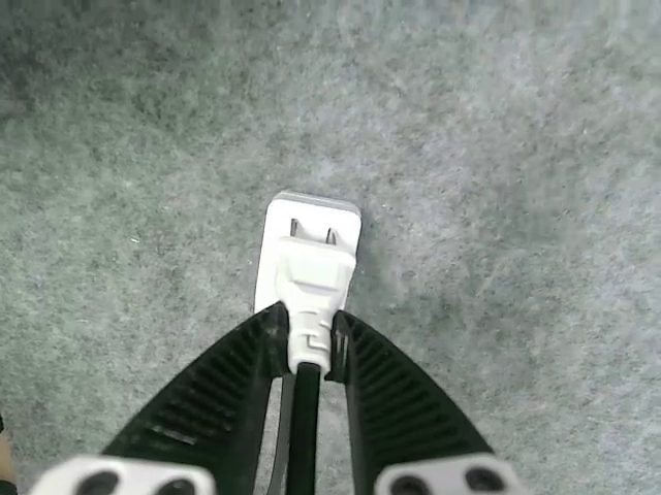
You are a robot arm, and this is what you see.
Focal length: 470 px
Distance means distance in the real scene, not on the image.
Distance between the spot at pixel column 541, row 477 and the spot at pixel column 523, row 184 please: around 160 millimeters
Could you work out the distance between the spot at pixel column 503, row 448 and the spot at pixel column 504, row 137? around 152 millimeters
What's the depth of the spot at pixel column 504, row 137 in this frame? around 162 millimeters
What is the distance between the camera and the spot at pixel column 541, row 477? around 237 millimeters
